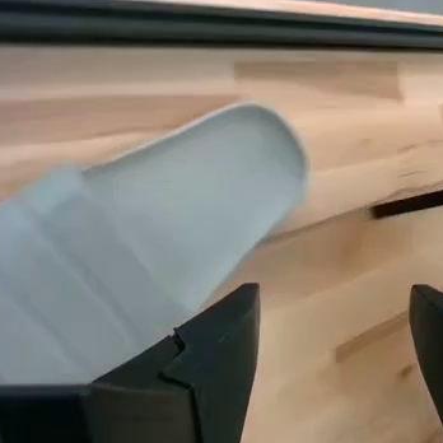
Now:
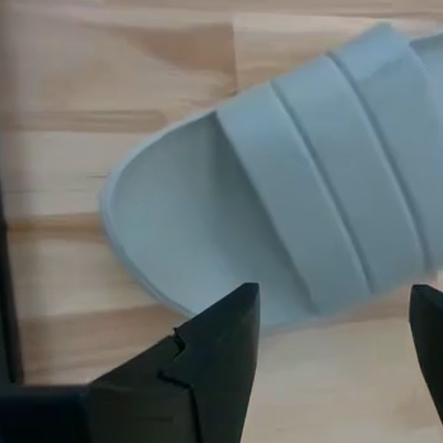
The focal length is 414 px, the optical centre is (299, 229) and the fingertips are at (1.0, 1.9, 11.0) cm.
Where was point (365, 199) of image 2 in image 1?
[70, 313]
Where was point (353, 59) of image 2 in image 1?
[36, 197]
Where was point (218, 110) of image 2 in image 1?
out of view
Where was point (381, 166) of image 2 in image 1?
[77, 283]
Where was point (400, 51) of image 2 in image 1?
[75, 185]
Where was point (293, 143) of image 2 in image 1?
out of view
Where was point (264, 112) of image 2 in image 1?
out of view
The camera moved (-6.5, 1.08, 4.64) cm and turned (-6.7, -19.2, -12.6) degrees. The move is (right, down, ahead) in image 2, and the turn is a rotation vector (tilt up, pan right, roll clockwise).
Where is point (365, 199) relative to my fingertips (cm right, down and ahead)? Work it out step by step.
Match in image 1: (70, 313)
Lens distortion: small
With the camera's turn undone = (70, 313) rotated by (6.7, 19.2, 12.6) degrees = (223, 226)
Parallax in x = 223 - 365 = -142 px
Pixels from centre = 223 - 299 = -76 px
Depth = (focal length × move right - pixels from centre × move ahead) / parallax = (414 × (-6.5) - (-76) × 4.64) / (-142) = (-2691 - (-352.64)) / (-142) = -2338.36 / (-142) = 16.5 cm
Right of the camera = (x - centre x) × depth / focal length = (365 - 299) × 16.5 / 414 = 2.6 cm
Down from the camera = (y - centre y) × depth / focal length = (199 - 229) × 16.5 / 414 = -1.2 cm
From the fingertips = (right, down, depth) - fingertips = (2.6, -1.2, 16.5) - (1.0, 1.9, 11.0) = (1.6, -3.1, 5.5) cm
Between the fingers? no
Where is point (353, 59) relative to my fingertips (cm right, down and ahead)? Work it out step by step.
Match in image 1: (36, 197)
Lens distortion: small
With the camera's turn undone = (36, 197) rotated by (6.7, 19.2, 12.6) degrees = (214, 119)
Parallax in x = 214 - 353 = -139 px
Pixels from centre = 214 - 299 = -85 px
Depth = (focal length × move right - pixels from centre × move ahead) / parallax = (414 × (-6.5) - (-85) × 4.64) / (-139) = (-2691 - (-394.4)) / (-139) = -2296.6 / (-139) = 16.5 cm
Right of the camera = (x - centre x) × depth / focal length = (353 - 299) × 16.5 / 414 = 2.2 cm
Down from the camera = (y - centre y) × depth / focal length = (59 - 229) × 16.5 / 414 = -6.8 cm
From the fingertips = (right, down, depth) - fingertips = (2.2, -6.8, 16.5) - (1.0, 1.9, 11.0) = (1.2, -8.7, 5.5) cm
Between the fingers? no
